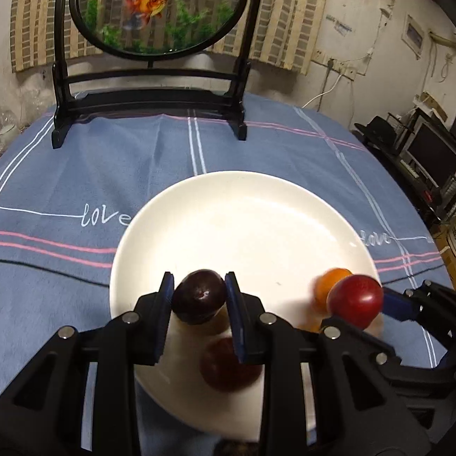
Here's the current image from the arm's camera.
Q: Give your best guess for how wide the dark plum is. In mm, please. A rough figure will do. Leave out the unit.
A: 33
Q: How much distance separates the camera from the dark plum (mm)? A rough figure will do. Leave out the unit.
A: 106
